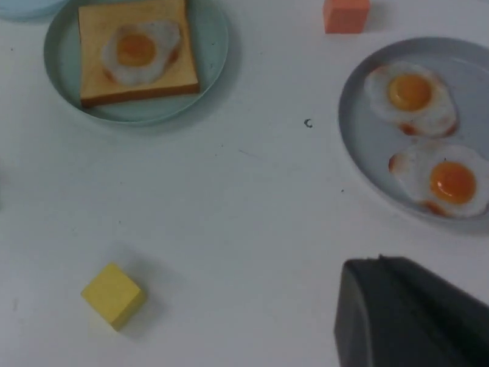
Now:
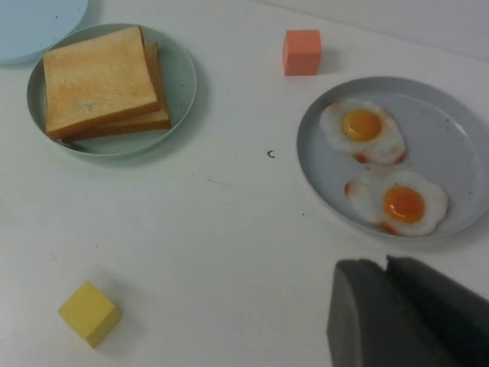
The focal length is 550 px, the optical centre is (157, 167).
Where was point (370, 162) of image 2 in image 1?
[417, 134]
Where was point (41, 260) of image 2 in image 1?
[61, 236]
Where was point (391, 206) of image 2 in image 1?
[439, 184]
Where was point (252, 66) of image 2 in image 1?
[289, 22]
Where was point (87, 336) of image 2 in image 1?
[112, 321]
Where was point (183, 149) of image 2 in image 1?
[212, 116]
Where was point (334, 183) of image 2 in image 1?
[377, 157]
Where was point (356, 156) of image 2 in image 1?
[403, 127]
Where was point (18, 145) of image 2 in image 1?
[35, 109]
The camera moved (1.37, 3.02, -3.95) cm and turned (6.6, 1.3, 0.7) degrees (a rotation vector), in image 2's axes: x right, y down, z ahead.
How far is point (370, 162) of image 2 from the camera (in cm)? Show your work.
Same point in image 1: (417, 134)
Lens distortion: small
Without the rotation = (417, 134) rotated by (-6.6, -1.3, -0.7) degrees = (402, 194)
Disparity in x = 402 - 370 = 32 px
Pixels from centre = 402 - 157 = 245 px
Depth = (focal length * move right - pixels from centre * move ahead) / disparity = (550 * 1.37 - 245 * (-3.95)) / 32 = (753.5 - (-967.75)) / 32 = 1721.25 / 32 = 53.8 cm
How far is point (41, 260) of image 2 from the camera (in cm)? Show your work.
Same point in image 1: (61, 236)
Lens distortion: small
Without the rotation = (61, 236) rotated by (-6.6, -1.3, -0.7) degrees = (47, 303)
Disparity in y = 303 - 260 = 43 px
Pixels from centre = 303 - 167 = 136 px
Depth = (focal length * move down - pixels from centre * move ahead) / disparity = (550 * 3.02 - 136 * (-3.95)) / 43 = (1661 - (-537.2)) / 43 = 2198.2 / 43 = 51.1 cm
